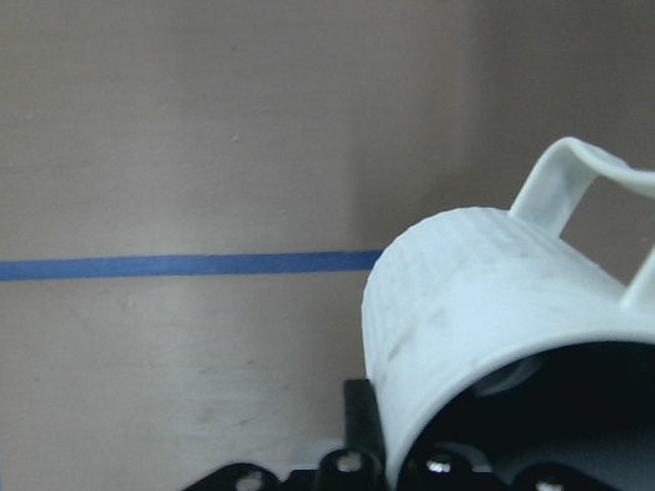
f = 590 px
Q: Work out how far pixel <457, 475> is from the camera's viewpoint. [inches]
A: I'd say 4.3 inches.
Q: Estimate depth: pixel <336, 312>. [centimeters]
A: It's 30.2 centimeters away.
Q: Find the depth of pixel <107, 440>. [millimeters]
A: Its depth is about 321 millimeters.
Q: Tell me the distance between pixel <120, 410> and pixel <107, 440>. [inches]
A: Looks like 0.8 inches.
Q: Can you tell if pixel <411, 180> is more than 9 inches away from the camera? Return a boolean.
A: True
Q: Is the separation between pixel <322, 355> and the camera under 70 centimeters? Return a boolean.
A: True
